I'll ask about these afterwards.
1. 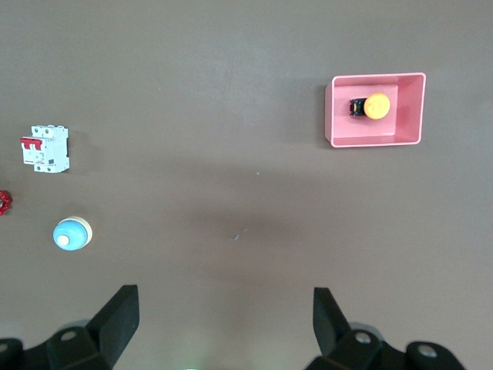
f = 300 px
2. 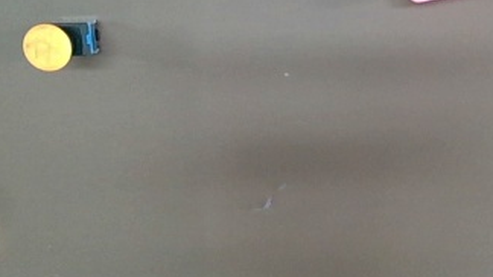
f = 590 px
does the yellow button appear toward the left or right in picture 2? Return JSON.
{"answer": "left"}
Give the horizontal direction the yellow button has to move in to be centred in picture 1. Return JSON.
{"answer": "left"}
